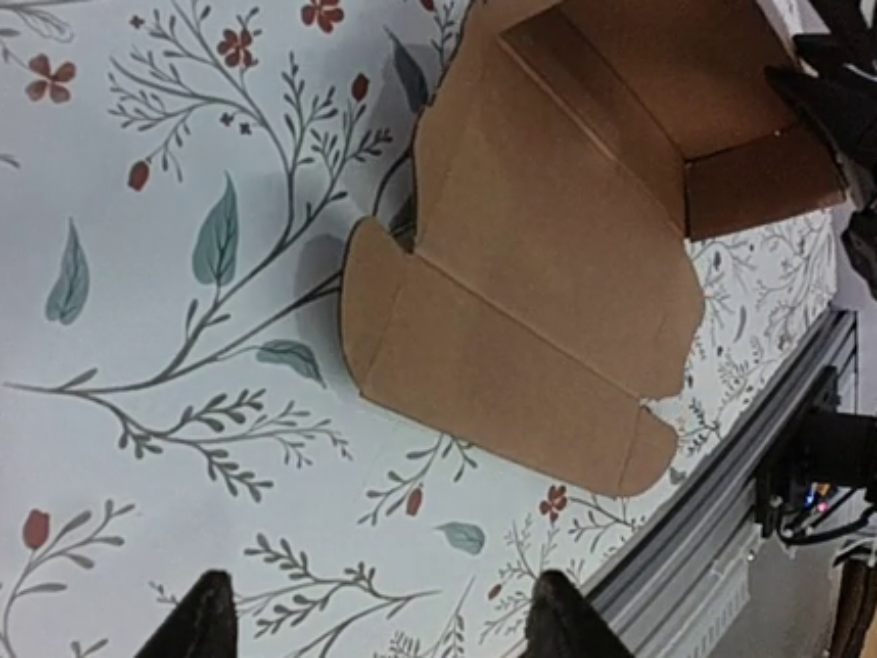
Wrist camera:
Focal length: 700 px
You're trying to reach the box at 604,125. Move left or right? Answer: right
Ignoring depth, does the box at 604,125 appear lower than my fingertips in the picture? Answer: no
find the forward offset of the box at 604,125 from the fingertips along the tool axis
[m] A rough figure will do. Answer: ~0.24m
